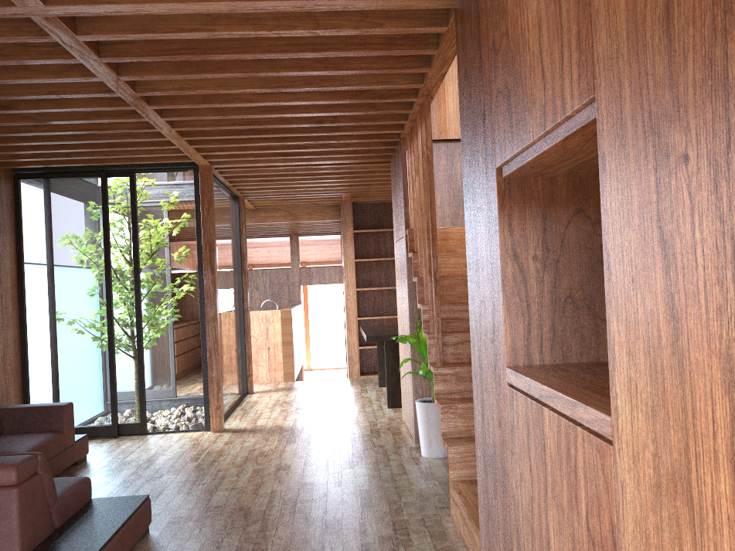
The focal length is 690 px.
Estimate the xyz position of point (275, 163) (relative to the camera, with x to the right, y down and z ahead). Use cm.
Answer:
(-80, -97, 597)

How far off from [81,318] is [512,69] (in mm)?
4961

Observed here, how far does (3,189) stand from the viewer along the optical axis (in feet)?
18.7

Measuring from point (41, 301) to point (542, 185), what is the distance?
4991mm

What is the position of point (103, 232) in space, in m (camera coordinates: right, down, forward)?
(-2.25, -0.37, 5.90)

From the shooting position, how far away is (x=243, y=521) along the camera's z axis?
358 cm

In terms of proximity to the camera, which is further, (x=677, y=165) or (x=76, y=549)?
(x=76, y=549)

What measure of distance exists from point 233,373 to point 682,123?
6.57 meters

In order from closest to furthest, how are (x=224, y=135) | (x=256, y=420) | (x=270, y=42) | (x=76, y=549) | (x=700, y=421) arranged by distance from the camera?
(x=700, y=421) → (x=76, y=549) → (x=270, y=42) → (x=224, y=135) → (x=256, y=420)

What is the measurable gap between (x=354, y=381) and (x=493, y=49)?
6.78m

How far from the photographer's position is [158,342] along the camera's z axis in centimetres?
797

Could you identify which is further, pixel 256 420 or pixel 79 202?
pixel 256 420

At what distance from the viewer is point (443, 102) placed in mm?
8111

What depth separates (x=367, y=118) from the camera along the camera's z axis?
4.62 m

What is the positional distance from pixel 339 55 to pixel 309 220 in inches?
240

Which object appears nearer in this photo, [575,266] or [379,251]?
[575,266]

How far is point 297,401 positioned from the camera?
729 centimetres

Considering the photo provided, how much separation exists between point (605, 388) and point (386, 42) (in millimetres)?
2123

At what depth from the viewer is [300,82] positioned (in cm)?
377

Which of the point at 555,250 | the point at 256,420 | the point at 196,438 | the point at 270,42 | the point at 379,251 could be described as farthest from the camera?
the point at 379,251

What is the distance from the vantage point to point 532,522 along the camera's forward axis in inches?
76.9

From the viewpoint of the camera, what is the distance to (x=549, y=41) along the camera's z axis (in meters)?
1.62

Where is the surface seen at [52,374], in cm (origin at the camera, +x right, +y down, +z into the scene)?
(-267, 84, 588)
